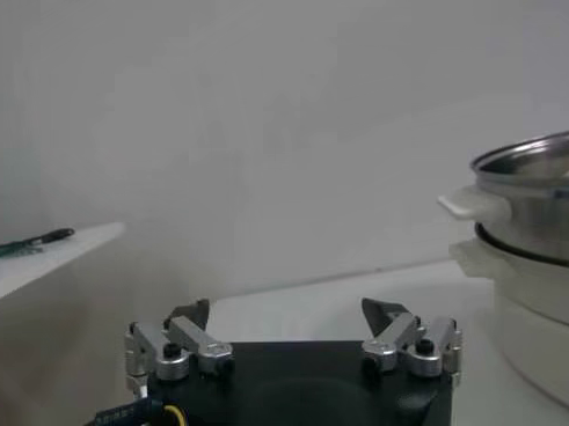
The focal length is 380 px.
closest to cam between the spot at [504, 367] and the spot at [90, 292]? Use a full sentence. Between the spot at [504, 367] and the spot at [90, 292], the lens is nearest to the spot at [504, 367].
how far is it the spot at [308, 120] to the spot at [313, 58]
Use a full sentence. In the real scene, the spot at [308, 120] and the spot at [313, 58] are separated by 108 mm, point to point.
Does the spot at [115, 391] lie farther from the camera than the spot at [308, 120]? Yes
